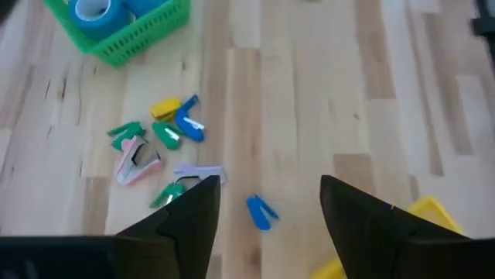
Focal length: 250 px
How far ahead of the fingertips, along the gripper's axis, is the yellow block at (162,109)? 19.2 cm
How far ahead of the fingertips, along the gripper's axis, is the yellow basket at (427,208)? 11.1 cm
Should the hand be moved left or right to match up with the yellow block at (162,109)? Left
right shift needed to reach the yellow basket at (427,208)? Yes
